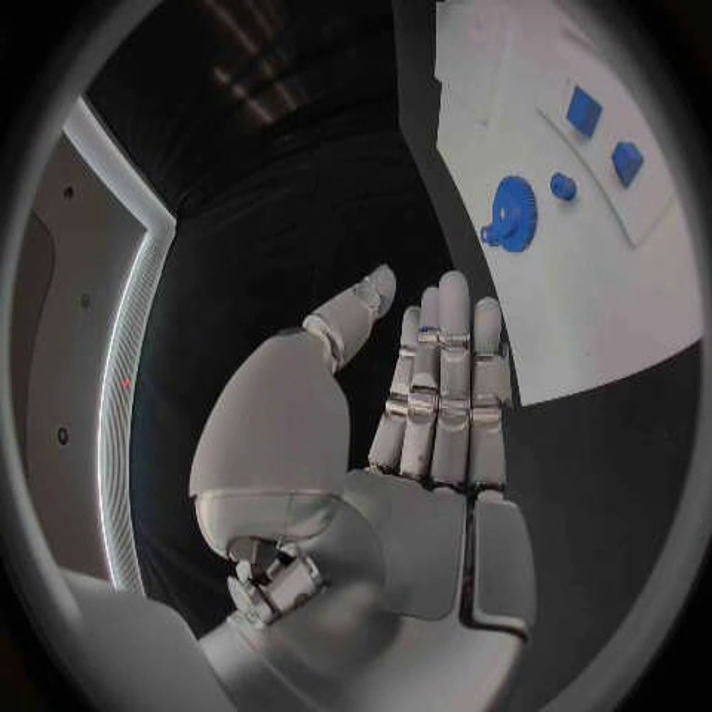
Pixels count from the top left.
Question: Is the gear at (512, 214) further away from the camera than point (512, 484)? Yes or no?
Answer: no

Question: Need the farther of point (528, 338) and point (519, 224) from the camera.
Answer: point (528, 338)

Question: What's the depth to point (491, 260) (centimetres)? Roughly is fine. Say it as you would aloud.
Answer: twenty-two centimetres

Question: Please determine how far apart point (491, 260) and the gear at (512, 214) are. I need it in centimetres. Roughly is fine. Say it as you would aloud.
Answer: nine centimetres

Question: Which sits in front relative to the camera, point (497, 166) or point (476, 214)?
Answer: point (497, 166)

Question: What's the camera depth reading for point (470, 168) (centimetres)? Roughly is fine. Say it as you would aloud.
Answer: twenty-one centimetres

